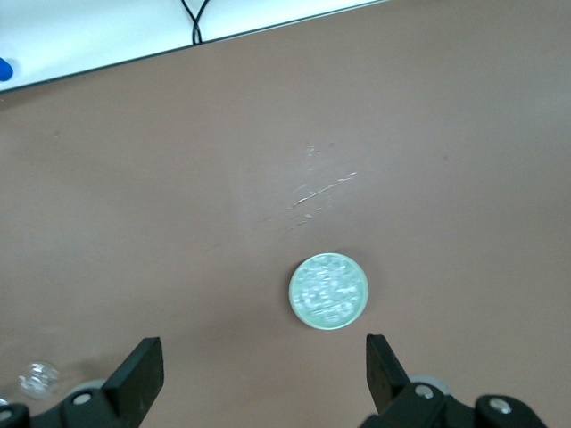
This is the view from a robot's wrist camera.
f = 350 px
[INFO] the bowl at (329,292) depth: 62 centimeters.
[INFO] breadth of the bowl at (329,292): 14 centimeters.
